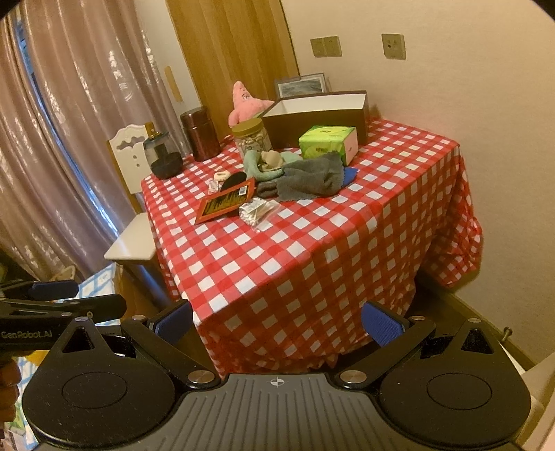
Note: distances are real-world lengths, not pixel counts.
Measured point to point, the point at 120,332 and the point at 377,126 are 94.1 cm apart.
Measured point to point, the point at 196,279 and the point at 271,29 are 111.6 cm apart.
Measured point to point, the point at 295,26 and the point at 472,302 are 145.4 cm apart.
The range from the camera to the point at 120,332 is 7.6 cm.
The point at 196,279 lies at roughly 46.9 cm from the camera.
